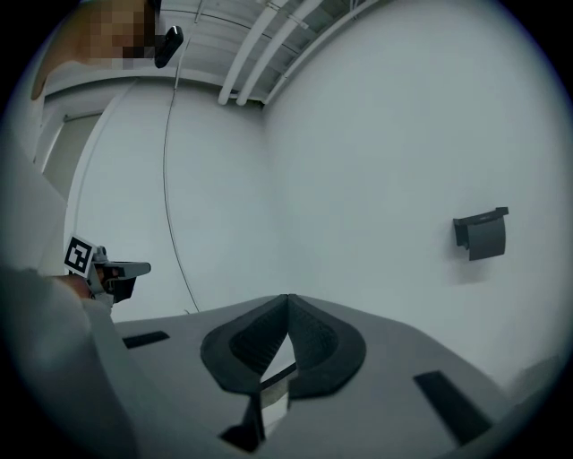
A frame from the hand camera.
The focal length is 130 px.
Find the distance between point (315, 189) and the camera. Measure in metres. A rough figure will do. 0.82 m.
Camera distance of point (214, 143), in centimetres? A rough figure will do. 94 cm.
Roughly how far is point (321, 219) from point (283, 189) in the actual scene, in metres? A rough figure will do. 0.46 m.
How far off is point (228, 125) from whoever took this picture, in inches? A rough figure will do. 41 in.
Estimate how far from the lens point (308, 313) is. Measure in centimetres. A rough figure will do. 8 cm.
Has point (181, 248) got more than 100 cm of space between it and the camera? No.
